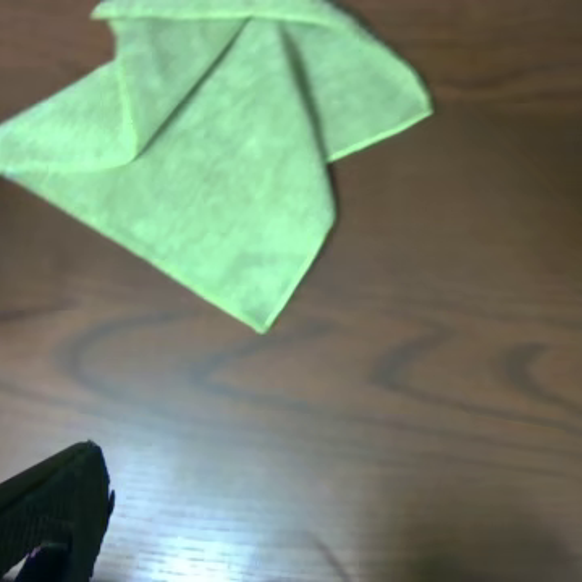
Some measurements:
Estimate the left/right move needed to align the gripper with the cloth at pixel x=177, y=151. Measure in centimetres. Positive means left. 14.0
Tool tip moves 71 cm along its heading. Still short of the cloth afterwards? no
